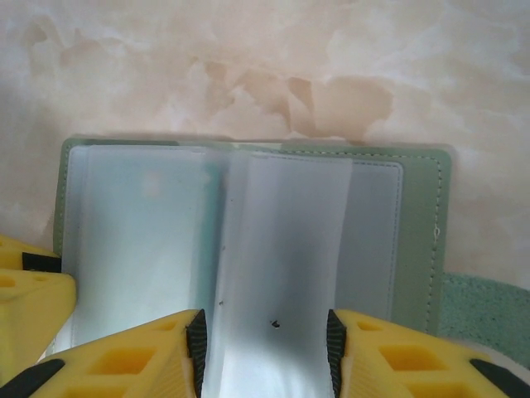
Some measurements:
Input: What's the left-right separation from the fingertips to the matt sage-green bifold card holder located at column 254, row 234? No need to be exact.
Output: left: 4 millimeters
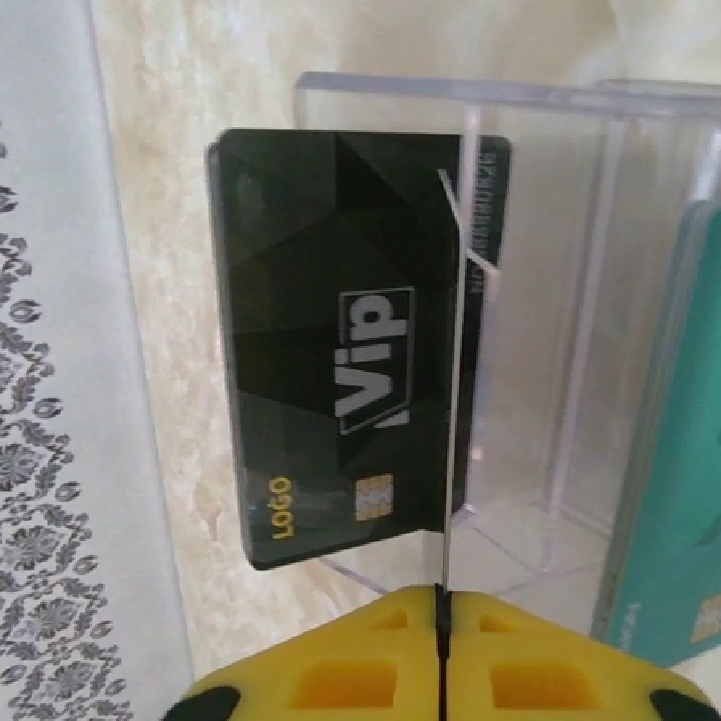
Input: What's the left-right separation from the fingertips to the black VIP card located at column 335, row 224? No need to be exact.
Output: left: 19 millimeters
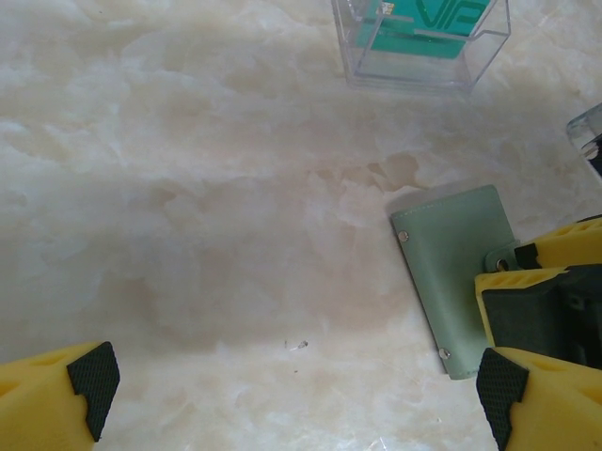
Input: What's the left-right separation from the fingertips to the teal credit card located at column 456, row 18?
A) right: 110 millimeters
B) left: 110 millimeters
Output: A
